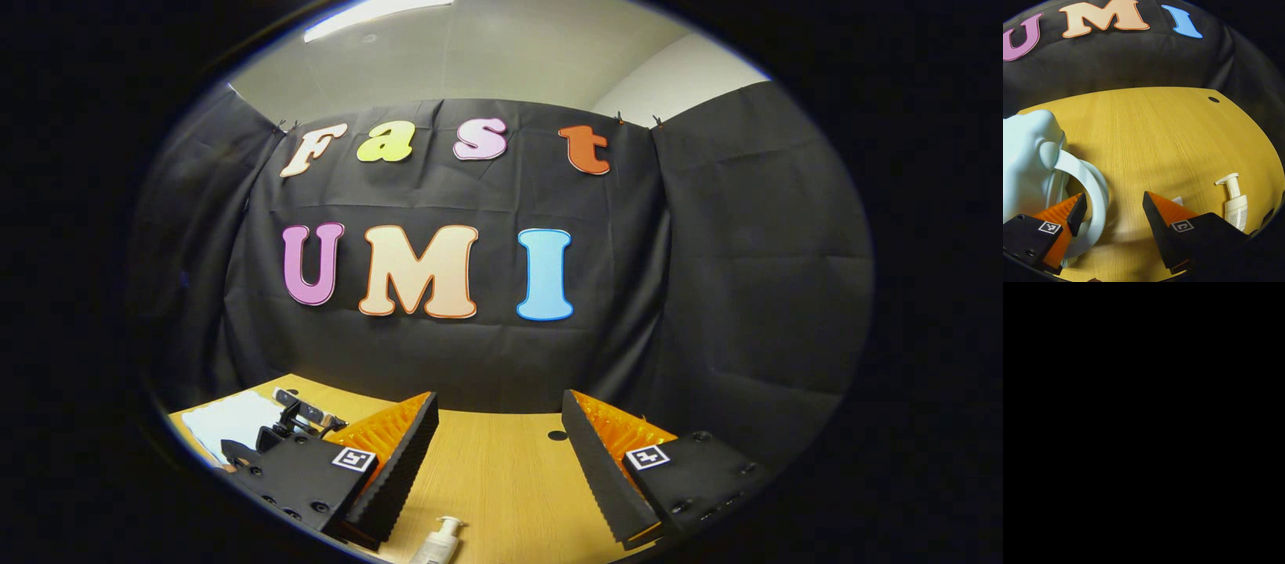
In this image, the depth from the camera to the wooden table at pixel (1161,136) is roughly 11 in.
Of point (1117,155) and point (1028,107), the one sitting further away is point (1028,107).
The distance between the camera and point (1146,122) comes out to 12 in.
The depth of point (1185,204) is 6 in.
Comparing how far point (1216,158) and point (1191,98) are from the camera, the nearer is point (1216,158).
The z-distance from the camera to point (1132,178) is 8 in.
